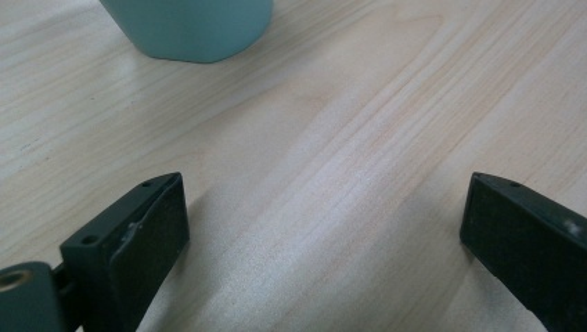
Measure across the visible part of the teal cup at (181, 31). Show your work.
Actual span ≈ 6.0 cm
Endpoints: (123, 31), (263, 31)
Apparent span = 263 − 123 = 140 px
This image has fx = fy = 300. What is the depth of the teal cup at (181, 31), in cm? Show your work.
Depth = focal length × actual span ÷ apparent span = 300 × 6.0 ÷ 140 = 12.9 cm
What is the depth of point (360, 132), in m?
0.120
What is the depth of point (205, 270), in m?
0.097
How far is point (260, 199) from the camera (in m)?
0.108
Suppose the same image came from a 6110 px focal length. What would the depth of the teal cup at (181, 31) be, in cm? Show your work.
Depth = focal length × actual span ÷ apparent span = 6110 × 6.0 ÷ 140 = 261.9 cm
